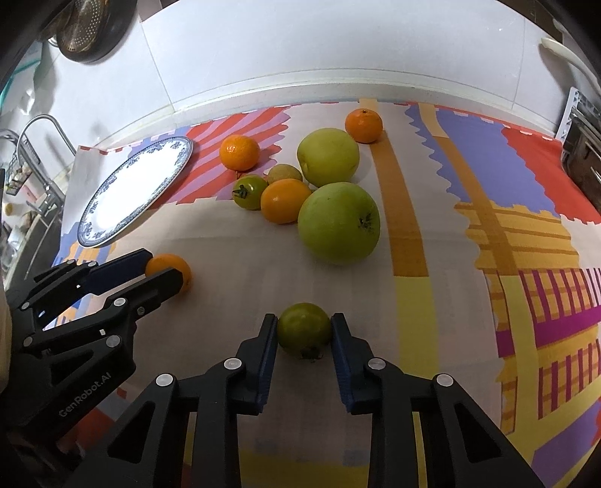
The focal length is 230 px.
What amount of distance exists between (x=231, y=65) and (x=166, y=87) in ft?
0.408

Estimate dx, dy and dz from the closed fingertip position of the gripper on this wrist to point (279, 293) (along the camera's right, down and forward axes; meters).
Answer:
(-0.016, -0.015, 0.013)

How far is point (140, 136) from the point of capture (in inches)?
12.61

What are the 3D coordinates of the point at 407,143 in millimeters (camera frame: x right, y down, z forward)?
(115, -128, 216)

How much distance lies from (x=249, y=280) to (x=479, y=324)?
0.506ft

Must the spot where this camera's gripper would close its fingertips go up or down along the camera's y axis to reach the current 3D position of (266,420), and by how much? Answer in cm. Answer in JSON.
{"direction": "down", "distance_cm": 5.1}

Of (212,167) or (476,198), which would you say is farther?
(212,167)

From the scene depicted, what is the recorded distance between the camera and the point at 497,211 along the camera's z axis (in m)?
0.154

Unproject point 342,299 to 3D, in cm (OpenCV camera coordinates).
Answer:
(2.3, 2.5, 13.5)

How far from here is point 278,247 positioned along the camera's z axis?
0.161 meters

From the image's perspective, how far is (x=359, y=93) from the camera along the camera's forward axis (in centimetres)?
25.6

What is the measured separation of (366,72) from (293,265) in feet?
0.958

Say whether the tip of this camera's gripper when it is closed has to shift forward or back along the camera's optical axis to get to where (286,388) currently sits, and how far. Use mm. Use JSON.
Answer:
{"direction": "back", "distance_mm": 19}

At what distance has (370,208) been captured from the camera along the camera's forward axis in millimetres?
121

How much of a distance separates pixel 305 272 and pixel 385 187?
103 millimetres

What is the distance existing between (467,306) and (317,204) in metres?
0.114

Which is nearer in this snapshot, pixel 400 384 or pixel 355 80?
pixel 400 384

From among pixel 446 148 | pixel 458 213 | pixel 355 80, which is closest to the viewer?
pixel 458 213

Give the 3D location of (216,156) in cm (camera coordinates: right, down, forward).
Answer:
(-10.6, -12.4, 24.7)

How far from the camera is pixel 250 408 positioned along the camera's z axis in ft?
0.202

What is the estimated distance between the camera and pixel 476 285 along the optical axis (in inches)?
4.87

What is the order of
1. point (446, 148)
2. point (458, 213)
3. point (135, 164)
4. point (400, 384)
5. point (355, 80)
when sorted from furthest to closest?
1. point (135, 164)
2. point (355, 80)
3. point (446, 148)
4. point (458, 213)
5. point (400, 384)

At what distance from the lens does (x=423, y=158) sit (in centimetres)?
19.8

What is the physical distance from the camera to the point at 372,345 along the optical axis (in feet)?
0.385

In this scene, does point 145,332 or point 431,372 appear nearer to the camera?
point 431,372

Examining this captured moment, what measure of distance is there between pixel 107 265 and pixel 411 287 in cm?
19.9

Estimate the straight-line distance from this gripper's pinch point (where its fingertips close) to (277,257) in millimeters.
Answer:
50
